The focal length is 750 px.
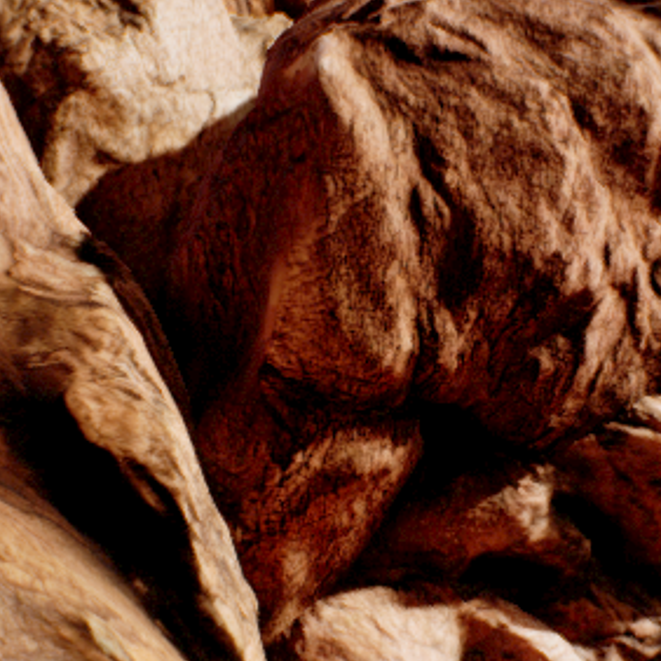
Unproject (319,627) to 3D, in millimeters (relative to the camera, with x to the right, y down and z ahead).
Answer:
(-143, 5269, 13014)

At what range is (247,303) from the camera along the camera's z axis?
14.2 meters

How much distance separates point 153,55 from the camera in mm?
22585

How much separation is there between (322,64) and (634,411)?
329 inches

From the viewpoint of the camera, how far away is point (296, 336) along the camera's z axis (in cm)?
1251

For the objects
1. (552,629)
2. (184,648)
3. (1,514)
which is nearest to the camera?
(1,514)

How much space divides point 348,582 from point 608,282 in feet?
24.2

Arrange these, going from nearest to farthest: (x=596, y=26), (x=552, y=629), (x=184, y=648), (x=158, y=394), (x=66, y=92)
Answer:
(x=184, y=648) < (x=158, y=394) < (x=552, y=629) < (x=596, y=26) < (x=66, y=92)

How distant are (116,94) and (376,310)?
1302cm

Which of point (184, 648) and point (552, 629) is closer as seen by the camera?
point (184, 648)

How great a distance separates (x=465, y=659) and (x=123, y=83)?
17465 millimetres

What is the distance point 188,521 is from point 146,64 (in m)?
16.2

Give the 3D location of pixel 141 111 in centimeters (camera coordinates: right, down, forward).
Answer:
(-522, -613, 2246)

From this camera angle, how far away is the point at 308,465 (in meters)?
12.3

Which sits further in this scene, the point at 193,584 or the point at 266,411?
the point at 266,411

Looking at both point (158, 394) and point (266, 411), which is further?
point (266, 411)

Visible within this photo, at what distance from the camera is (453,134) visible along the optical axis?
514 inches

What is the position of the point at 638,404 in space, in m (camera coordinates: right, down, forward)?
(5.76, 1.39, 13.35)

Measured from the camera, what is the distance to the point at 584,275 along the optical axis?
496 inches

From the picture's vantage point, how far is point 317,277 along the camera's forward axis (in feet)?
40.5

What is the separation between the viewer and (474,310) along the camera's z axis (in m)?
12.4

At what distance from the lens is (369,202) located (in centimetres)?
1243

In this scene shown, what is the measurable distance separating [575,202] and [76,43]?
14928 millimetres
